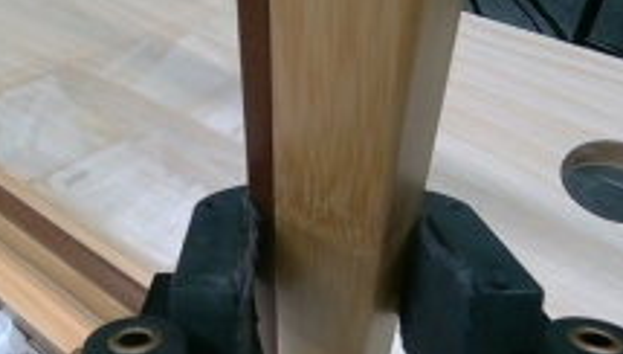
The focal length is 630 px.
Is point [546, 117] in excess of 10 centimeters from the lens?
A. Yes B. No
A.

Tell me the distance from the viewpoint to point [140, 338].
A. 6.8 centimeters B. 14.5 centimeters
A.

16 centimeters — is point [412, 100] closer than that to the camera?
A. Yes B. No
A.

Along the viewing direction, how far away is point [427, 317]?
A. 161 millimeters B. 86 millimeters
B.

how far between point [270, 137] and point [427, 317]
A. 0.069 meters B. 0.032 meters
B.

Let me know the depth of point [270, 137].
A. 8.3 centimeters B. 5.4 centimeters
A.

